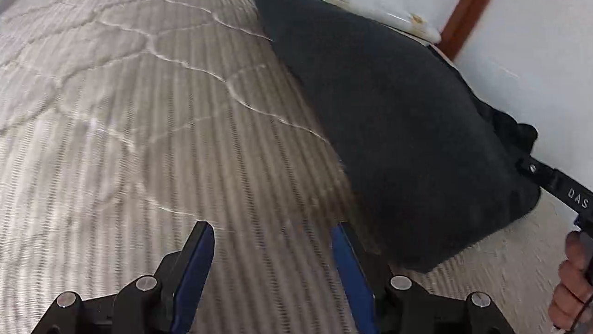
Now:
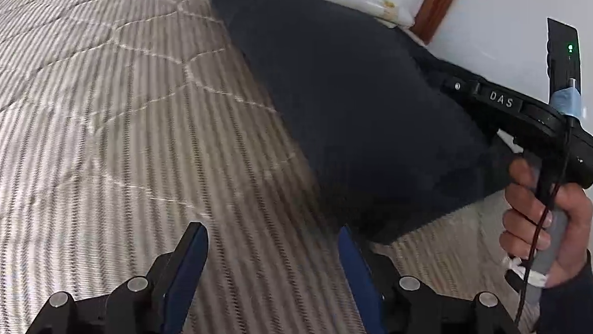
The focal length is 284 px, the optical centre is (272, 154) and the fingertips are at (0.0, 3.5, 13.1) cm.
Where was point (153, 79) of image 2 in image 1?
[195, 95]
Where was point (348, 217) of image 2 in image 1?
[381, 238]
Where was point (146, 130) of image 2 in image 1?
[191, 152]
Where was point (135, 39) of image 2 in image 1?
[173, 49]
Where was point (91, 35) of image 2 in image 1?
[125, 42]
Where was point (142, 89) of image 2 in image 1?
[184, 106]
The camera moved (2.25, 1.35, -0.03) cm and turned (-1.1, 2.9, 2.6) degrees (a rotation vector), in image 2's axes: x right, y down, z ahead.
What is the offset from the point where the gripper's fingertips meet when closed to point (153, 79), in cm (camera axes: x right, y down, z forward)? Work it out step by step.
In image 1: (195, 95)
Lens distortion: too large to triangulate
Depth: about 20.5 cm
Right of the camera: about -9.4 cm
Down from the camera: about -5.9 cm
From the fingertips = (right, down, depth) - fingertips = (-9.4, -5.9, 20.5) - (0.0, 3.5, 13.1) = (-9.4, -9.4, 7.4) cm
Would closing now pinch that exact spot? no
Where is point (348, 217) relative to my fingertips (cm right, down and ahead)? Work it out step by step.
In image 1: (381, 238)
Lens distortion: too large to triangulate
Depth: about 16.3 cm
Right of the camera: about 4.6 cm
Down from the camera: about 3.8 cm
From the fingertips = (right, down, depth) - fingertips = (4.6, 3.8, 16.3) - (0.0, 3.5, 13.1) = (4.6, 0.3, 3.2) cm
Would closing now pinch that exact spot? no
